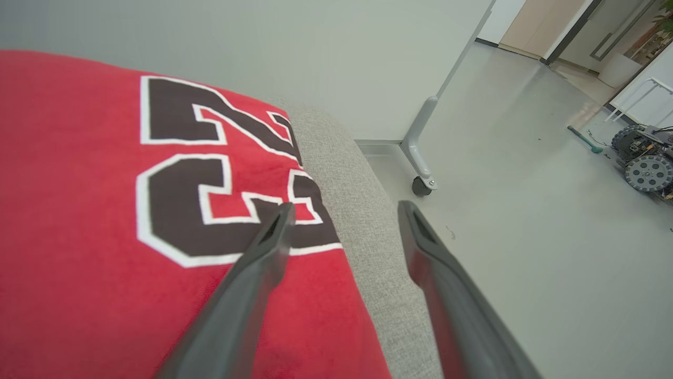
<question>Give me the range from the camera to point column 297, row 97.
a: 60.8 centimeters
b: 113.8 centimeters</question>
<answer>a</answer>
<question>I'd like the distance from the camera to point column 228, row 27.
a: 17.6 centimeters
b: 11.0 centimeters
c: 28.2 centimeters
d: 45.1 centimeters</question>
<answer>d</answer>
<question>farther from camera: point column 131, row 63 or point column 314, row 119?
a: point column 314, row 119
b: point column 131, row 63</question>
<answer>b</answer>
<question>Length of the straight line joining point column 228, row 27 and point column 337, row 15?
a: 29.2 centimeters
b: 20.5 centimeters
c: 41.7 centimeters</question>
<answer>b</answer>
